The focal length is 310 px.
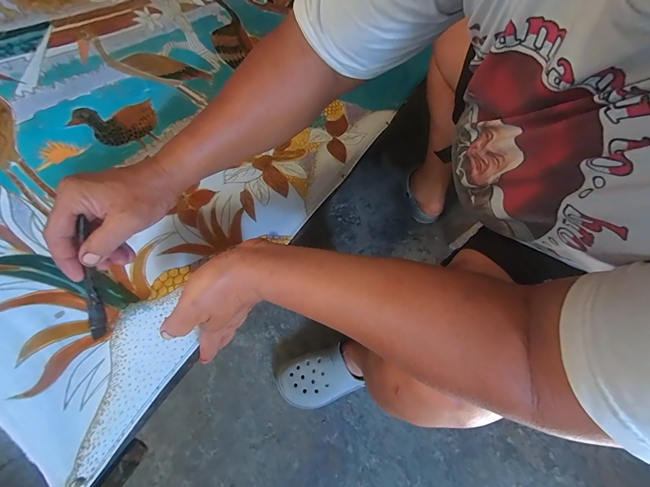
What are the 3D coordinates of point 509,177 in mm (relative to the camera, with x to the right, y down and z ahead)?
(170, -61, 282)

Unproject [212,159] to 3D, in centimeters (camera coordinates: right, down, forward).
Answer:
(-12.5, -9.3, 34.1)

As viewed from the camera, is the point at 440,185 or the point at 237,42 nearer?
the point at 237,42

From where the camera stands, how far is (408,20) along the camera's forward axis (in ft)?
0.87

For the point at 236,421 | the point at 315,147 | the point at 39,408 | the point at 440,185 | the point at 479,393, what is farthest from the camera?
the point at 440,185

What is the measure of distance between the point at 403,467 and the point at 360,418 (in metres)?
0.12

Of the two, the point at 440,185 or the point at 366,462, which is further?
the point at 440,185

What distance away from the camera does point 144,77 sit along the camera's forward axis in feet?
1.71

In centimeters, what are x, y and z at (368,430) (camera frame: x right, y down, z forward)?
(9.4, 41.0, 66.9)

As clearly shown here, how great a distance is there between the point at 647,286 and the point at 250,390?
2.354 feet

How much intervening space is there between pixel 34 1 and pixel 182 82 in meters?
0.23

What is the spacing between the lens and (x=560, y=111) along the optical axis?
0.21m

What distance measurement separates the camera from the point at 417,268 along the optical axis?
0.838ft

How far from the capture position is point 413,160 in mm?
918

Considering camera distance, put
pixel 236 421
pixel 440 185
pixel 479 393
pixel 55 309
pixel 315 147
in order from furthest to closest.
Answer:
pixel 440 185, pixel 236 421, pixel 315 147, pixel 55 309, pixel 479 393

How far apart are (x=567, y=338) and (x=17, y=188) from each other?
0.57m

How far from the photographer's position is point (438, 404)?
273 mm

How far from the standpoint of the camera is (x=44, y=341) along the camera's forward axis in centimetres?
32.4

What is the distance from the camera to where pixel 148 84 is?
0.52m

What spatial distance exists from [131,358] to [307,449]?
1.565ft

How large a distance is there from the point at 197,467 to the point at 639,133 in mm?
837

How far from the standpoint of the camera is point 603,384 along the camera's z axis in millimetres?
163
